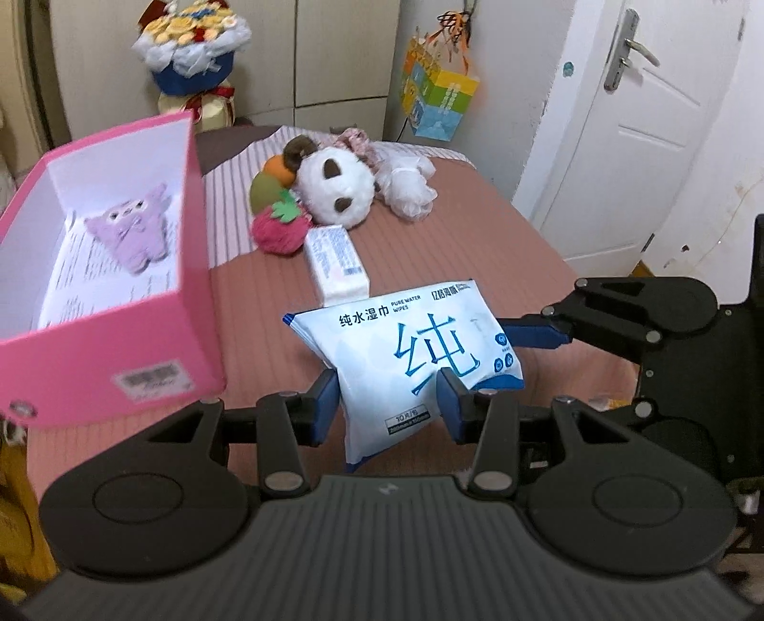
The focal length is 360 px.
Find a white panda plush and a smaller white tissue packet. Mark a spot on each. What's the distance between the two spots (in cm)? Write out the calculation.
White panda plush: pixel (336, 190), depth ≈ 32.4 cm
Smaller white tissue packet: pixel (336, 260), depth ≈ 30.7 cm
Gap in the image plane ≈ 6.8 cm
Depth gap = 32.4 - 30.7 = 1.7 cm
Straight-line distance = √(gap in the image plane² + depth gap²) = √(6.8² + 1.7²) = 7.0 cm
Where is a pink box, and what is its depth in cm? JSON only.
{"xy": [119, 334], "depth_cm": 14.8}
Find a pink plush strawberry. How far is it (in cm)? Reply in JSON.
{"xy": [280, 229], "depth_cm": 30.7}
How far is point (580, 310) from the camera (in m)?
0.170
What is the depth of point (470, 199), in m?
0.453
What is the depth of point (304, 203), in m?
0.345
